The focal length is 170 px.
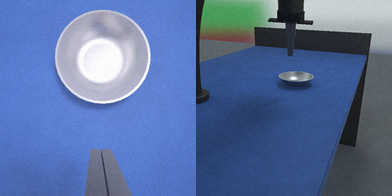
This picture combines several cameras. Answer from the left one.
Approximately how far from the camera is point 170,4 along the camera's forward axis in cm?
26.0

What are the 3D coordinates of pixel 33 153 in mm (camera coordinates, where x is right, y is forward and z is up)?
(-94, 241, -81)

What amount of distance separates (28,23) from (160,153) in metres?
0.276

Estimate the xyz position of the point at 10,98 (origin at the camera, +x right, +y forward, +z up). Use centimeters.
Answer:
(-13.2, 24.5, 0.0)

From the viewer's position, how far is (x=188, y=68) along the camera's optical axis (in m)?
0.254

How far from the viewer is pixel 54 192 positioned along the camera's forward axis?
238 millimetres

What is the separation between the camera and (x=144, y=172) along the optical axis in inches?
9.60

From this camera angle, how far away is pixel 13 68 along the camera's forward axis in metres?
0.247

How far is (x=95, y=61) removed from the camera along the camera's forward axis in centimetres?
24.7

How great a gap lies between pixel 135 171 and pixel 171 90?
128mm

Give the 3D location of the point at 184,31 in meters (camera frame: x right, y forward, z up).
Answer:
(0.129, 0.258, 0.099)

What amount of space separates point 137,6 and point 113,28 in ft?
0.189

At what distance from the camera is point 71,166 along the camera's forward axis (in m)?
0.241

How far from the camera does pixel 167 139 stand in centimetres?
24.7

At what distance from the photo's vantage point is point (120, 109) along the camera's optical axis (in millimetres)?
248
